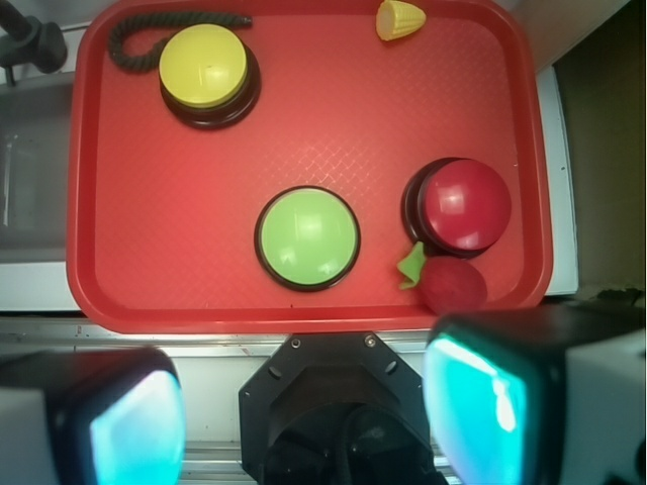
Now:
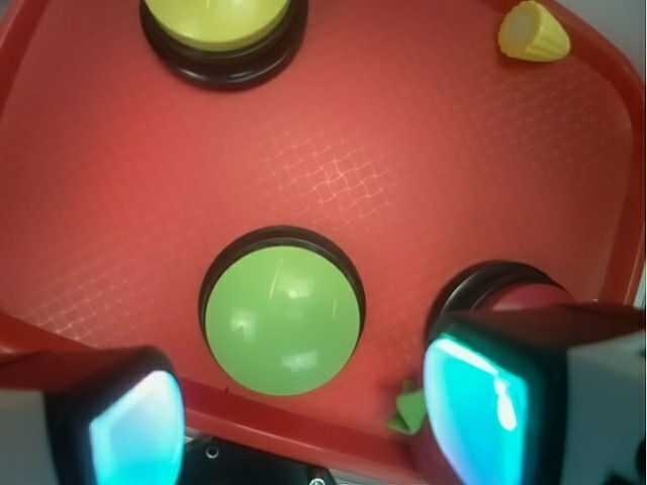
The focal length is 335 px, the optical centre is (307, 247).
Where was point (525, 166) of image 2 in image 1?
[425, 100]
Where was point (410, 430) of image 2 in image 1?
[414, 282]
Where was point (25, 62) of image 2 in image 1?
[100, 151]
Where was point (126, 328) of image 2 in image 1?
[217, 287]
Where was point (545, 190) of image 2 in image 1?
[446, 109]
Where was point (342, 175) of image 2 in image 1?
[313, 148]
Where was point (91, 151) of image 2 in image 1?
[161, 189]
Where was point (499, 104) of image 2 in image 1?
[394, 70]
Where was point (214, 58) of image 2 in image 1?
[216, 109]
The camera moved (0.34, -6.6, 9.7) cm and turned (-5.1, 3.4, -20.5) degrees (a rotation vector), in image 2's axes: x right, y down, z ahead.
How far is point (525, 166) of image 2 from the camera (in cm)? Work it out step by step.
In image 1: (425, 100)
Lens distortion: too large to triangulate
Depth ≈ 19.0 cm
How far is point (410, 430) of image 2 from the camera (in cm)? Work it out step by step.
In image 1: (414, 282)
Lens distortion: too large to triangulate
Depth ≈ 16.6 cm
